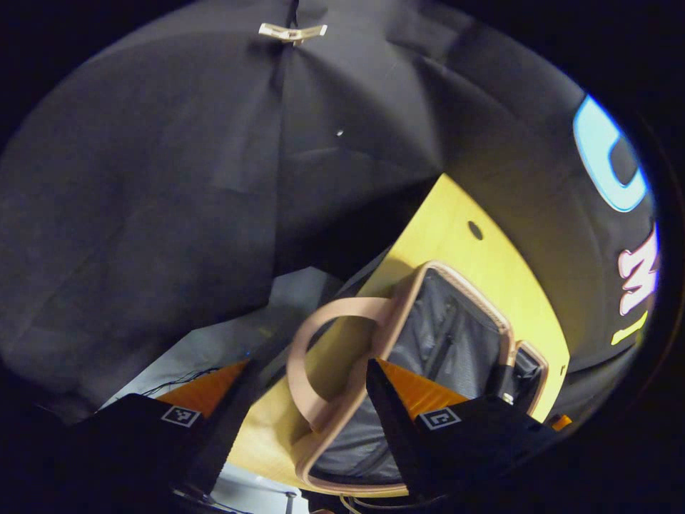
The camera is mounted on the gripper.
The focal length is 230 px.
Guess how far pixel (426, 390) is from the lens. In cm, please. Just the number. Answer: 9.7
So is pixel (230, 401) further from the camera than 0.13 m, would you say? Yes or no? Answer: no
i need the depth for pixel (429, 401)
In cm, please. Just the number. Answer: 8.5
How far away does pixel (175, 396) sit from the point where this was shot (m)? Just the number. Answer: 0.068
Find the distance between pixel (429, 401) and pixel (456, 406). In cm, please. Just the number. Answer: 1.7
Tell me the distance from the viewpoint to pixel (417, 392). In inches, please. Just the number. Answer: 3.8
